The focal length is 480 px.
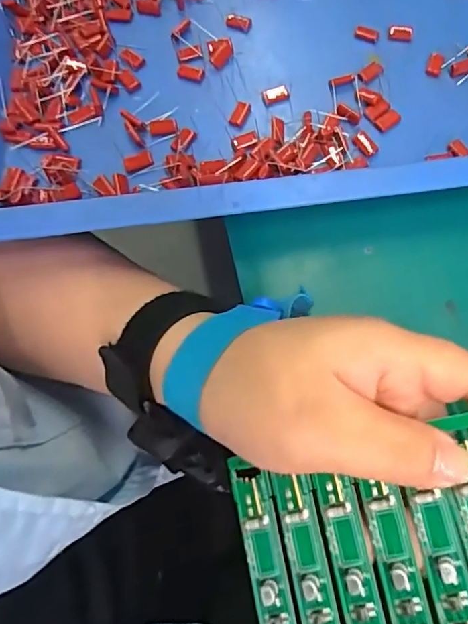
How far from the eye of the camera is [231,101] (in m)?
0.274

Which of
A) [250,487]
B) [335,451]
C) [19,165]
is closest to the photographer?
[335,451]

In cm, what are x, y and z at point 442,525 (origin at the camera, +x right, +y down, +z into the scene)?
(7.7, 7.4, 18.1)

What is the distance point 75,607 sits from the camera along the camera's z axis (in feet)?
0.797

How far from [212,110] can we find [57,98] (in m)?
0.091

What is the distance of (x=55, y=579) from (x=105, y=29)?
0.290 meters

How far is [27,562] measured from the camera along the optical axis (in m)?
0.213

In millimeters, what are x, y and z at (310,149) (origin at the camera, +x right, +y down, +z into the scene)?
(44, -95, 261)

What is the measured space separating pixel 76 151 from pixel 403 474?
240mm

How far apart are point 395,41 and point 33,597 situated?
0.332 meters

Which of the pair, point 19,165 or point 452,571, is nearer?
point 452,571

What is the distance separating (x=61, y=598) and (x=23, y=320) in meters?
0.121

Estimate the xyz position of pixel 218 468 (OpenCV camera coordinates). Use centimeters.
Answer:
(-0.4, 7.0, 25.3)

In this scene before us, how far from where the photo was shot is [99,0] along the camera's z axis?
301 mm

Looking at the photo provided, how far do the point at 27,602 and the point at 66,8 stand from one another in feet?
1.021

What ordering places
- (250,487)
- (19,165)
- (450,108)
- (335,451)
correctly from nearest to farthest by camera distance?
1. (335,451)
2. (250,487)
3. (450,108)
4. (19,165)

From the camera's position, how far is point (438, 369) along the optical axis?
0.174m

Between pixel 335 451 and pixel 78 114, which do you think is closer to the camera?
pixel 335 451

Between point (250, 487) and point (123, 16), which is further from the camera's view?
point (123, 16)

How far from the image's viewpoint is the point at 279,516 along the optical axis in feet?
0.672

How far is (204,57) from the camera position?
0.927 ft

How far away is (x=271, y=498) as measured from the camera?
0.207m

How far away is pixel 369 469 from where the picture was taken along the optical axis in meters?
0.170
